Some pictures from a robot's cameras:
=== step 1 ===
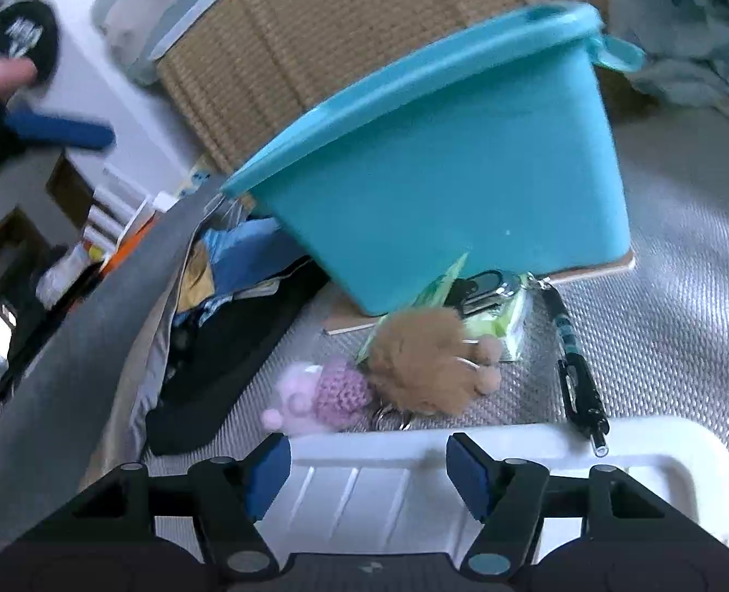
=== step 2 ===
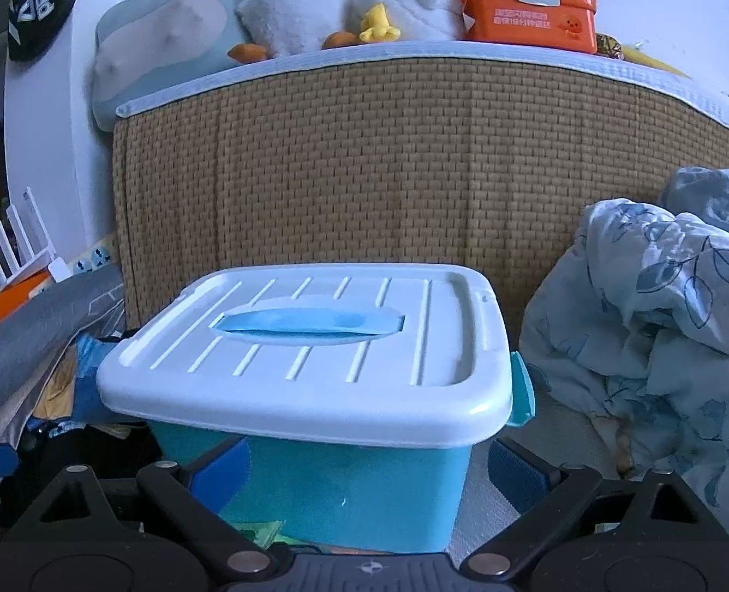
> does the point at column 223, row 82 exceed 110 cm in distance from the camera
No
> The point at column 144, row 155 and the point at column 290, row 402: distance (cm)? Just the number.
51.8
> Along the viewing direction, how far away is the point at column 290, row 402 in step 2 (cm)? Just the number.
18.8
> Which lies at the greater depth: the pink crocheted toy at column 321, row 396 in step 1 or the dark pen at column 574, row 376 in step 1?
pink crocheted toy
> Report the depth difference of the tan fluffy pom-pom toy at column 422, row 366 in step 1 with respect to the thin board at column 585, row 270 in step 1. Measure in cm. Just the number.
-3.5
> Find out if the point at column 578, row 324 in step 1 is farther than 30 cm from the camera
No
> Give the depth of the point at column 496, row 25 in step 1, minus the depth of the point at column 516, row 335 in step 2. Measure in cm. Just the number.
-22.9
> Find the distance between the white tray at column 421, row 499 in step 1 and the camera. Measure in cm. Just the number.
16.1
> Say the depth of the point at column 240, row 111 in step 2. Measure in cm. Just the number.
49.2
